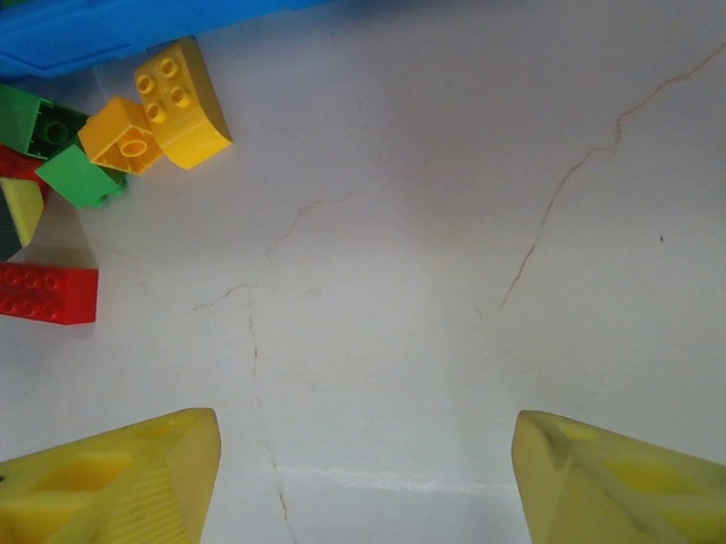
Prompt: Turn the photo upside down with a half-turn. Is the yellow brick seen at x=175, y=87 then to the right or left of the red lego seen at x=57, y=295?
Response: Left.

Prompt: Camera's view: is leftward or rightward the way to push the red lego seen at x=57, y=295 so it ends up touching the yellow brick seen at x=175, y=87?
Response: Rightward.

